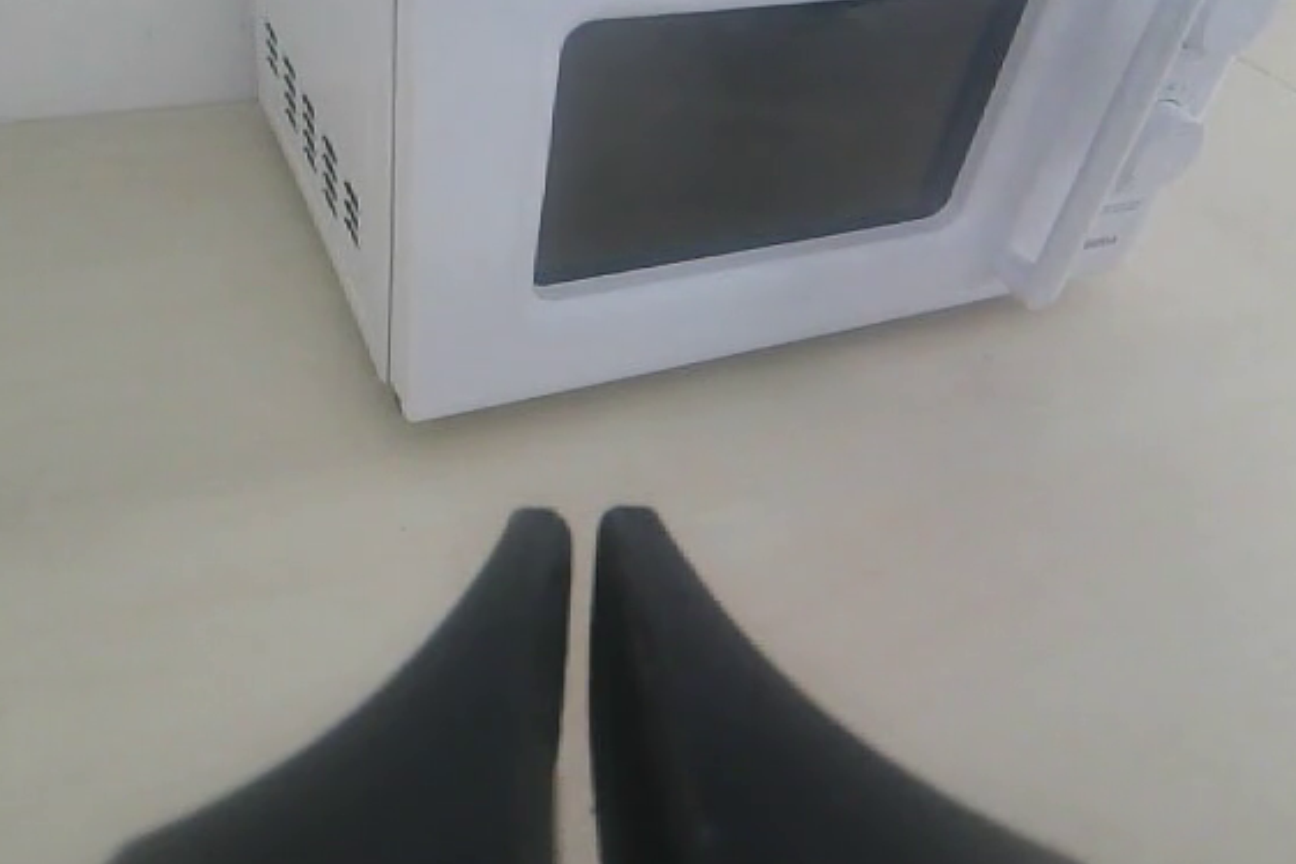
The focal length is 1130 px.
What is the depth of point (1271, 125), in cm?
87.5
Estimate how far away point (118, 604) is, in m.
0.429
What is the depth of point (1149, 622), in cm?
47.7
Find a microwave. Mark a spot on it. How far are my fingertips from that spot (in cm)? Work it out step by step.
Where the fingertips would meet: pixel (614, 631), depth ~ 12.0 cm
Microwave: pixel (488, 172), depth ~ 42.5 cm
Ahead = object depth - fingertip depth = 42.5 - 12.0 = 30.5 cm
Right of the fingertips ~ -4.3 cm
Down from the fingertips ~ -9.0 cm
Distance = sqrt(ahead**2 + right**2 + down**2) = sqrt(30.5**2 + (-4.3)**2 + (-9.0)**2) = 32.1 cm
